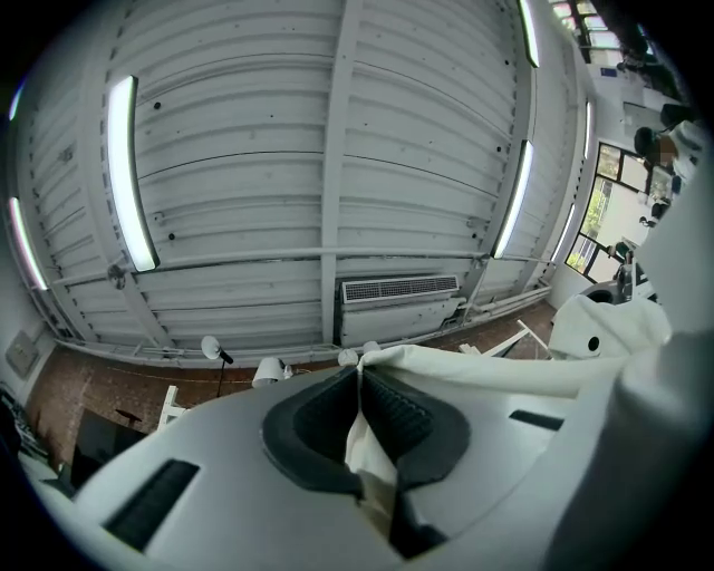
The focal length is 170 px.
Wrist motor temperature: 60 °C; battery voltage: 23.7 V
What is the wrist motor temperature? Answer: The wrist motor temperature is 60 °C.
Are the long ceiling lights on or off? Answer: The long ceiling lights are on.
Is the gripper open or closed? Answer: The gripper is closed, with its dark fingertips pinching some pale fabric.
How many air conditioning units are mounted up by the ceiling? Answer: There is one air conditioning unit.
How far off is the spot at <503, 319> from whoever took this picture? (in millimetres) Answer: 2389 mm.
